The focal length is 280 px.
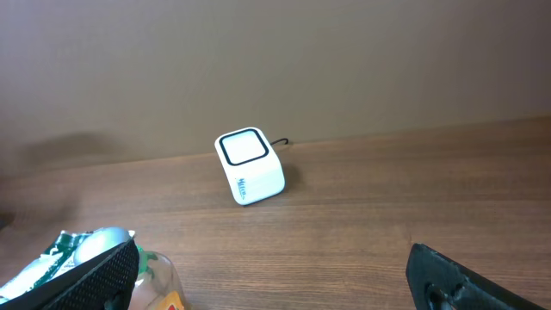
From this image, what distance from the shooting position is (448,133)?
1.776 ft

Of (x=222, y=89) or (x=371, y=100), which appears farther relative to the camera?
(x=222, y=89)

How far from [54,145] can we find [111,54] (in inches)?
13.84

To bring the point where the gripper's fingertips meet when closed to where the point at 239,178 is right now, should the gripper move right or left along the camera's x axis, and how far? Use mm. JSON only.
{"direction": "left", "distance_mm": 51}

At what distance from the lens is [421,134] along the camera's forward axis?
555 millimetres

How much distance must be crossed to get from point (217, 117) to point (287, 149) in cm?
17.7

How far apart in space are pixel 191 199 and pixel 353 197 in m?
0.282

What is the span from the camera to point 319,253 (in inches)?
13.19

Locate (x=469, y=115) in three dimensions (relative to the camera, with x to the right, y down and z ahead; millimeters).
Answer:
(390, -76, 548)

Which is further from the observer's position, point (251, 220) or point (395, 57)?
point (395, 57)

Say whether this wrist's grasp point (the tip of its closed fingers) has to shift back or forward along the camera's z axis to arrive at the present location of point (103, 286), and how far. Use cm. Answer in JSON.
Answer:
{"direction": "back", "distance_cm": 1.9}

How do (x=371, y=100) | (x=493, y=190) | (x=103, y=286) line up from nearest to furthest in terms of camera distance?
1. (x=103, y=286)
2. (x=493, y=190)
3. (x=371, y=100)

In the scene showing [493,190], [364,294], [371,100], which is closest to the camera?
[364,294]

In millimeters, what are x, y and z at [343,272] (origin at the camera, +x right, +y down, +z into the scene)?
(78, 129, 303)

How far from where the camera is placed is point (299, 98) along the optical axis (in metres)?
0.589

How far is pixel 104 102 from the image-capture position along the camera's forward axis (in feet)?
2.208

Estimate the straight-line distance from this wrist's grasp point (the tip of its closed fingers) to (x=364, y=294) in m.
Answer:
0.229

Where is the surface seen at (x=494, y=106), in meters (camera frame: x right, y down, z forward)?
(0.427, -0.092, 0.532)

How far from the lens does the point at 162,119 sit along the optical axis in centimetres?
66.9

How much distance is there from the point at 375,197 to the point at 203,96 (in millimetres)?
420

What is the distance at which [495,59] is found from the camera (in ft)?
1.622

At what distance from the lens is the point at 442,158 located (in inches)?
18.44

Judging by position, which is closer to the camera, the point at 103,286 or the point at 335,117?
the point at 103,286

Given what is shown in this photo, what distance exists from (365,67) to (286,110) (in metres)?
0.180

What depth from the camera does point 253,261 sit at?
344 mm

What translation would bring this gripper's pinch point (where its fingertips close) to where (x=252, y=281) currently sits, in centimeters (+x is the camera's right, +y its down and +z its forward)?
(-2.3, 11.0, 22.3)
